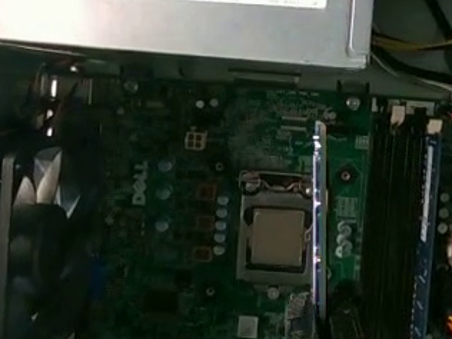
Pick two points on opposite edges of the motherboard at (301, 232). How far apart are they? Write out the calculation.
Physical span ≈ 19.3 cm
Opposite edges: (103, 216), (438, 244)
Span in pixels = √((438 − 103)² + (244 − 216)²) = 336 px
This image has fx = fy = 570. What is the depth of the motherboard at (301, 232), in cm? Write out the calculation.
Distance = focal length × physical span ÷ span in pixels = 570 × 19.3 ÷ 336 = 32.7 cm
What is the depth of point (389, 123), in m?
0.330
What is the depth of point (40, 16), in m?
0.193
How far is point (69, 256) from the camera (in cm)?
27.5
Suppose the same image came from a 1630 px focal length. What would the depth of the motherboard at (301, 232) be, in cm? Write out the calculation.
Distance = focal length × physical span ÷ span in pixels = 1630 × 19.3 ÷ 336 = 93.6 cm
